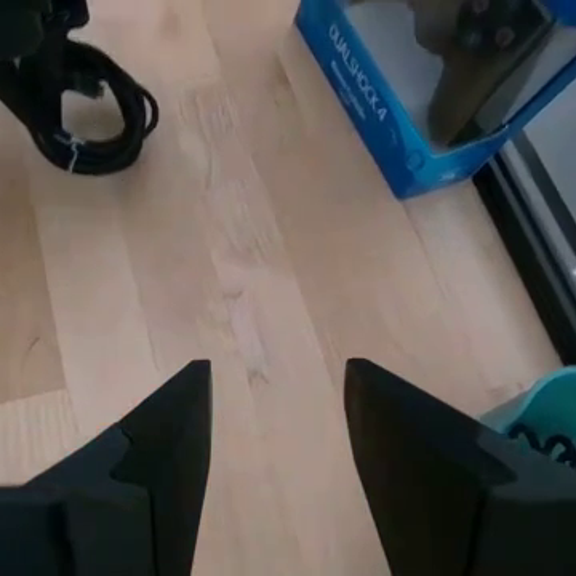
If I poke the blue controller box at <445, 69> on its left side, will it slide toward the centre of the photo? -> no
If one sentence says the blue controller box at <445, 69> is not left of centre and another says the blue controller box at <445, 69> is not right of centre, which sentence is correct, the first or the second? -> the first
